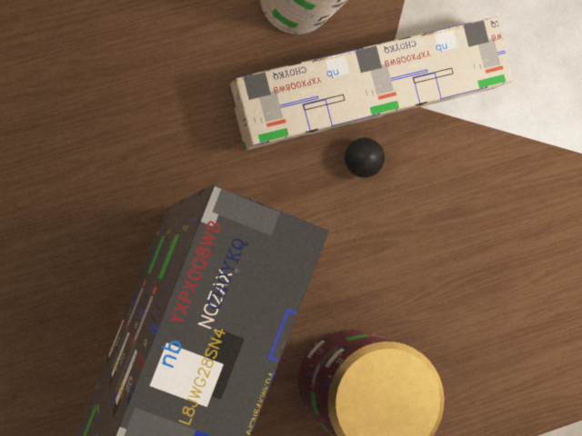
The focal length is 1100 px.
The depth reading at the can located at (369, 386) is 0.673 meters.
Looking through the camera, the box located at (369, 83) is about 0.750 meters away.
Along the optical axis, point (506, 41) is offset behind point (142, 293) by 0.164 meters.
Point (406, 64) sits 0.755 meters from the camera.
